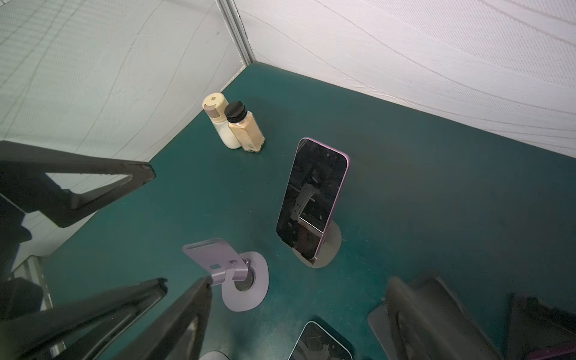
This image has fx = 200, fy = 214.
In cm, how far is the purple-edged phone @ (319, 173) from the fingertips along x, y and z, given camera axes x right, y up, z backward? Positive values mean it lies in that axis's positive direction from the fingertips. (2.6, 5.1, -15.7)
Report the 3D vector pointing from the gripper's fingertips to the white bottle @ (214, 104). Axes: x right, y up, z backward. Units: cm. (-16.6, 18.0, -30.9)
